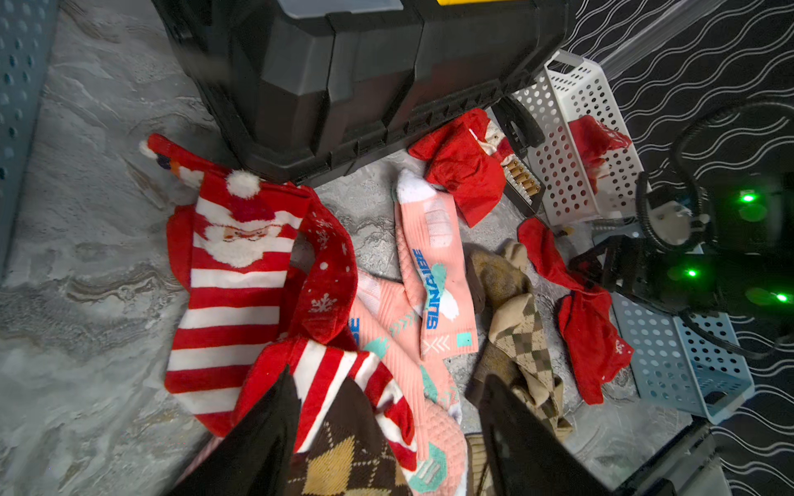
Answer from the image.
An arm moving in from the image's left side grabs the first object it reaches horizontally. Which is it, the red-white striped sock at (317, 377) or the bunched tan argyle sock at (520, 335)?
the red-white striped sock
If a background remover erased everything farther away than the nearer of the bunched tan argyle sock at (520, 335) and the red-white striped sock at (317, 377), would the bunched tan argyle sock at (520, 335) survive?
no
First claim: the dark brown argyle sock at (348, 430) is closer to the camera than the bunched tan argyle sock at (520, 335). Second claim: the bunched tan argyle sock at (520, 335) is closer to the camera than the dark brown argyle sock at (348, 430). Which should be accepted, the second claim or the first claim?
the first claim
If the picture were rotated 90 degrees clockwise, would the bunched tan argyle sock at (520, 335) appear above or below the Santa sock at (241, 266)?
below
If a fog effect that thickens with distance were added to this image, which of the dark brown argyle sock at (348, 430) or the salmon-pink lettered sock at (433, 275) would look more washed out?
the salmon-pink lettered sock
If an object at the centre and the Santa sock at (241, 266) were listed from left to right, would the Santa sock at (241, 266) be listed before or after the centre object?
before
